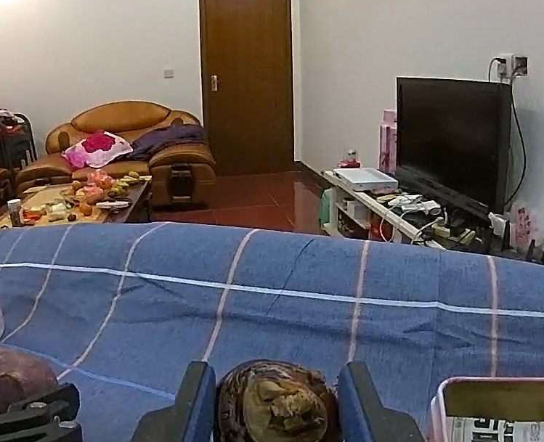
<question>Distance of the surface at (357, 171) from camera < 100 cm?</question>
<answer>Nope.</answer>
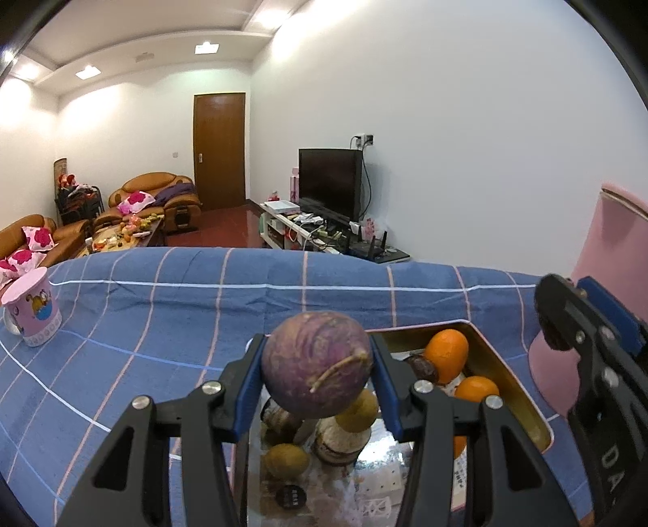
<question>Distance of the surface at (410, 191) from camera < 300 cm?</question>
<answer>Yep.</answer>
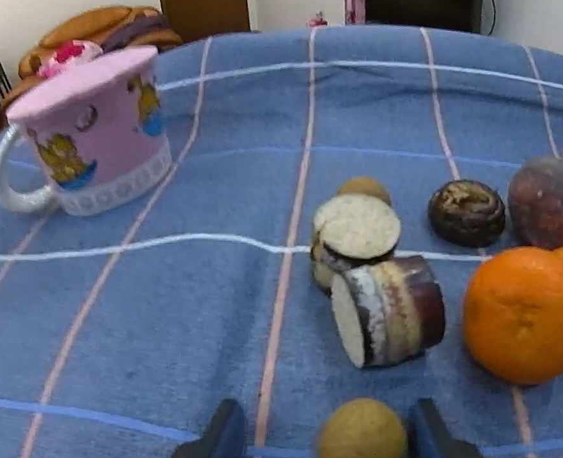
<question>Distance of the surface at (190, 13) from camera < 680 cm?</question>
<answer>Yep.</answer>
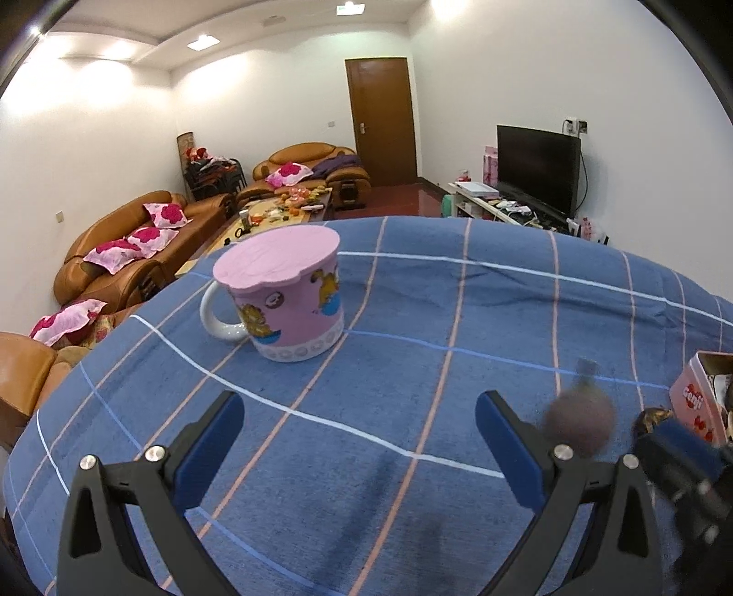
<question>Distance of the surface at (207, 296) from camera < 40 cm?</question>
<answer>Yep.</answer>
